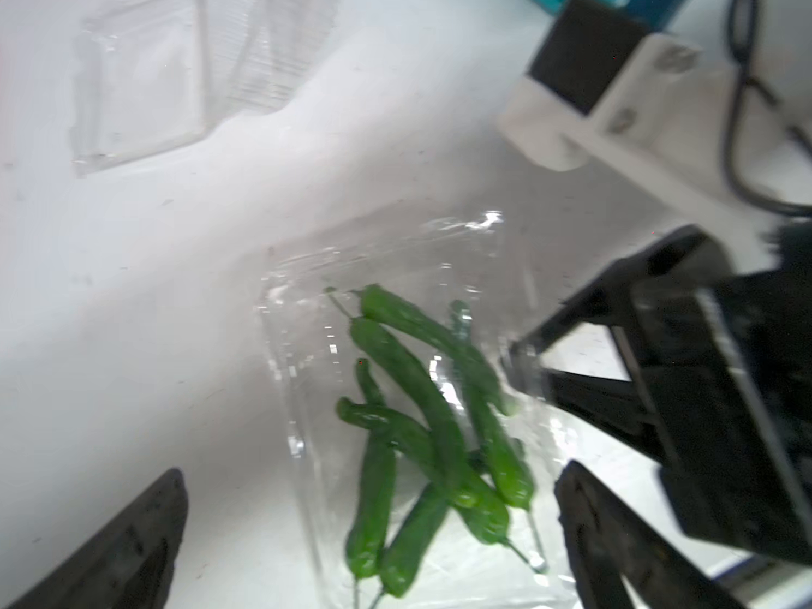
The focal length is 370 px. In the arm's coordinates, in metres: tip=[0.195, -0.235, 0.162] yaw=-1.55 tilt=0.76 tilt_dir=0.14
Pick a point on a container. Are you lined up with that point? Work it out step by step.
Container: at (437, 266)
Spot straight below the gripper: (387, 434)
Error right in the image ≈ 0.036 m
Error up in the image ≈ 0.102 m
Image right, in the arm's axes = (cos(yaw), sin(yaw)) = (cos(-1.55), sin(-1.55)) = (0.021, -1.000)
Image up, in the arm's axes = (-sin(yaw), cos(yaw)) = (1.000, 0.021)
Move = error right × image right + error up × image up = 0.036 × (0.021, -1.000) + 0.102 × (1.000, 0.021) = (0.103, -0.034) m
Target = tip + move = (0.195, -0.235) + (0.103, -0.034) = (0.298, -0.269) m
Length of the move = √(0.103² + (-0.034)²) = 0.108 m
Lined up (within 0.02 m)? 0.108 ≥ 0.02, so no
